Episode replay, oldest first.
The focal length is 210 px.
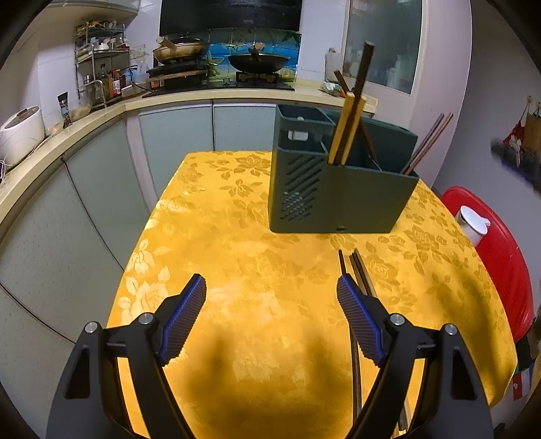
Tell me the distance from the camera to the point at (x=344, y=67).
Its depth is about 1044 mm.
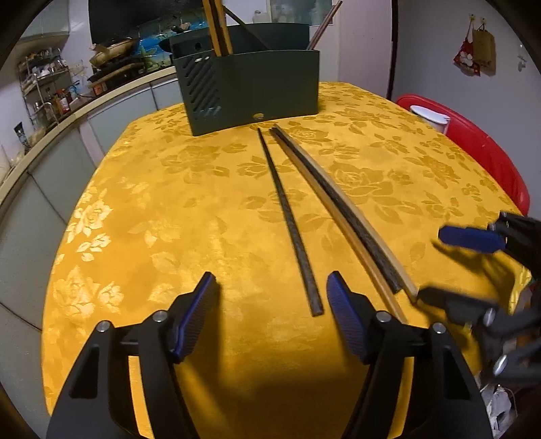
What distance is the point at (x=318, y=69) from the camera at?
About 249 mm.
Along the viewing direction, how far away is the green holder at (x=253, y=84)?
The green holder at (x=253, y=84) sits about 248 mm away.
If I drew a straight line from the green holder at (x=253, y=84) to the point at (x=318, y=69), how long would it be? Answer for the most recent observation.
It's about 106 mm.
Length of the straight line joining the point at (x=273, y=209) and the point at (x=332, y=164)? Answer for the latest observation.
Approximately 90 mm.
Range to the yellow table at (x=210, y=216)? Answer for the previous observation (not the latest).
Close to 317 mm.
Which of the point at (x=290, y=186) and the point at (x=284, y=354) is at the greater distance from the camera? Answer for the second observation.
Farther: the point at (x=290, y=186)
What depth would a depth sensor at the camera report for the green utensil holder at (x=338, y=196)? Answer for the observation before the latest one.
Estimated at 256 mm.
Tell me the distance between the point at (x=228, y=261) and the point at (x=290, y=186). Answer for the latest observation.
They're about 90 mm apart.
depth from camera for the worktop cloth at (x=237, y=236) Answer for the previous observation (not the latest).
About 289 mm.
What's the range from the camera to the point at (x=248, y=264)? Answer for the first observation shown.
Looks like 256 mm.
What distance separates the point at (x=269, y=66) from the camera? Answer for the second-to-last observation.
819 mm or so.
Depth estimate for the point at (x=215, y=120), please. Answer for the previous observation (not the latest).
Its depth is about 820 mm.
